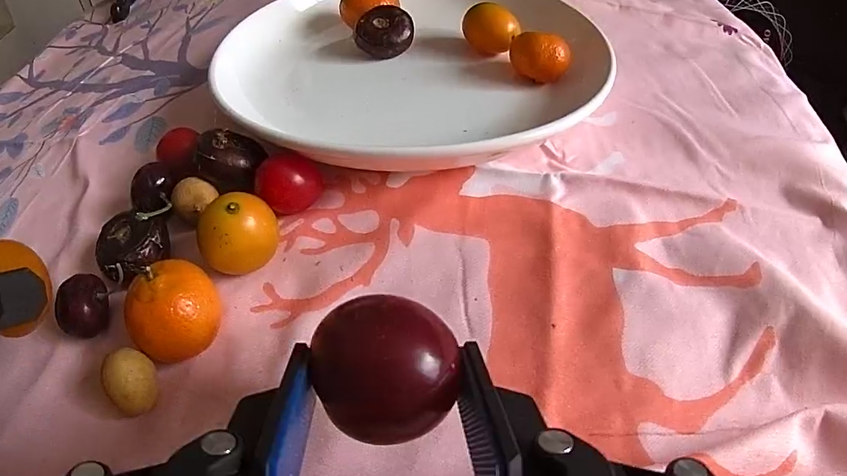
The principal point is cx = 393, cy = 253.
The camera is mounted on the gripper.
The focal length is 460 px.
Using a camera-centered coordinate system with x right, y up, z backward, where is the dark red plum, in mm?

(-1, -32, -102)

